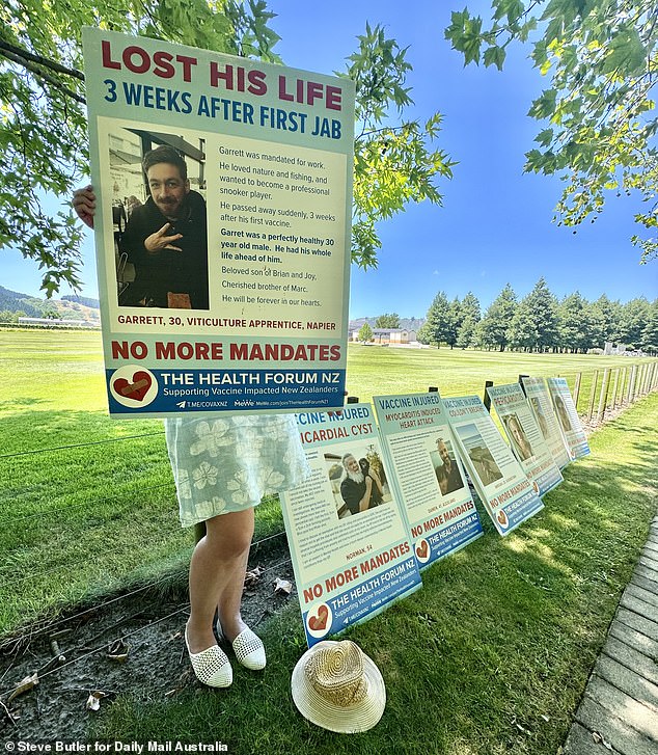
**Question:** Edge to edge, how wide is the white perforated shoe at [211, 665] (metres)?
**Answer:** About 0.102 m.

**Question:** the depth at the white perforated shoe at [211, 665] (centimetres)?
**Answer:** About 106.4 cm.

